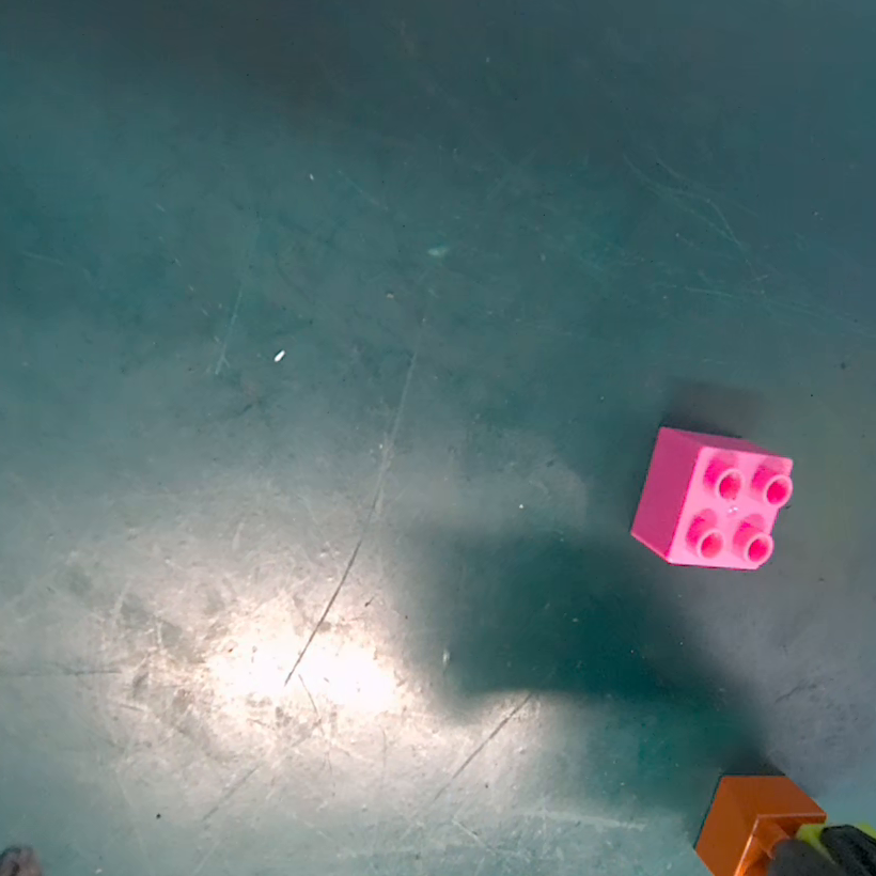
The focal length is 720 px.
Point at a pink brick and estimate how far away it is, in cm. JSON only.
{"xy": [713, 499], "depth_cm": 19.5}
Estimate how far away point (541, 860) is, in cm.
24.4
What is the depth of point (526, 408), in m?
0.19
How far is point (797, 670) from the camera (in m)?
0.25
